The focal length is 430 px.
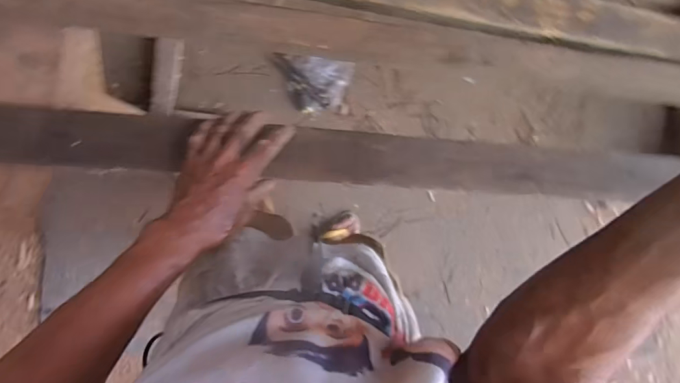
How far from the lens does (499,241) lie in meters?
1.41

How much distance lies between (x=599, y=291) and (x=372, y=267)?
0.28 meters

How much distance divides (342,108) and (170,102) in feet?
1.58

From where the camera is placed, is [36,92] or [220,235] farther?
[36,92]

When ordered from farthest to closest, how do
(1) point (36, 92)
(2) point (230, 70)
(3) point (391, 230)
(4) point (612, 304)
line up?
(3) point (391, 230) > (2) point (230, 70) > (1) point (36, 92) > (4) point (612, 304)

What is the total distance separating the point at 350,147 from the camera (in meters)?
0.53

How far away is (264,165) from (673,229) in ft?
1.19

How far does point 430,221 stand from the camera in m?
1.37

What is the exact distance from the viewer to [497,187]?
55.0 centimetres

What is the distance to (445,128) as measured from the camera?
133.7 centimetres

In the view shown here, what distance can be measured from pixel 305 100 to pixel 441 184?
78.3cm

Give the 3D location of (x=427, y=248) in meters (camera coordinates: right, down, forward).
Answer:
(0.284, 0.183, 1.383)

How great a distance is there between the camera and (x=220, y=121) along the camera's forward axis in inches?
19.13

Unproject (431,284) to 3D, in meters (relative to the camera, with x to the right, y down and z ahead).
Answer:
(0.295, 0.299, 1.386)

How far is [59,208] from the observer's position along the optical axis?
3.799 ft

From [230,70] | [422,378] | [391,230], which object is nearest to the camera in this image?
[422,378]

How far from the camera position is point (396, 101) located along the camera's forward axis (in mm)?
1311

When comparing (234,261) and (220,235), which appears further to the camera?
(234,261)

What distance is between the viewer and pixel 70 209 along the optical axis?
1164 mm

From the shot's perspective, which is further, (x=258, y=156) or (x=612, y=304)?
(x=258, y=156)

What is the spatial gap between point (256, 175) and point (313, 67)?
2.732 ft

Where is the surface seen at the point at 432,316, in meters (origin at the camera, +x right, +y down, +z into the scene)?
(0.299, 0.403, 1.383)

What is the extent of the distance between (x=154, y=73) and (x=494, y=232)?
1.13 m
